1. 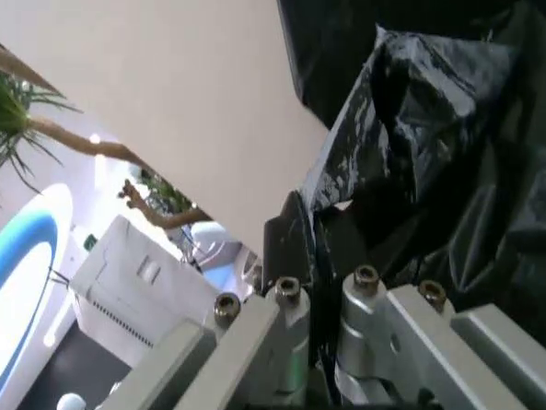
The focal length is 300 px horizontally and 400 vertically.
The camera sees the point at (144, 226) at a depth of 127 centimetres.
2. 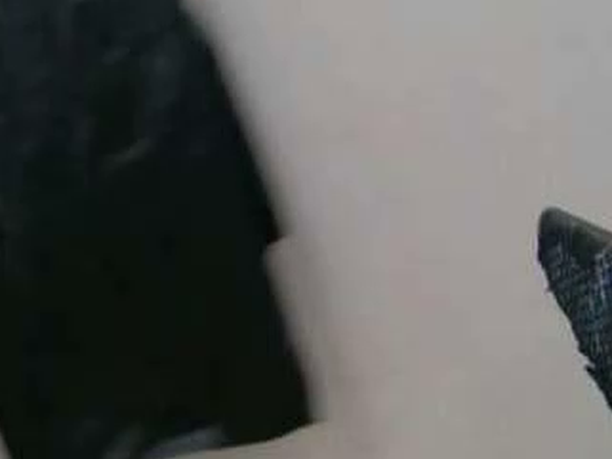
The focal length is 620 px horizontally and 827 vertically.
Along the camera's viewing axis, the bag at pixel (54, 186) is 49 centimetres out.
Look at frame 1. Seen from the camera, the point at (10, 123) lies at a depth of 106 centimetres.
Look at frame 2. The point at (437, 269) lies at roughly 55 centimetres from the camera.
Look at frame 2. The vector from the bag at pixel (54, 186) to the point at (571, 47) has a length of 42 centimetres.
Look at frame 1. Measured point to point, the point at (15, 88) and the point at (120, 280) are 64 centimetres apart.
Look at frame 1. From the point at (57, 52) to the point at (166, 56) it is 26 centimetres.
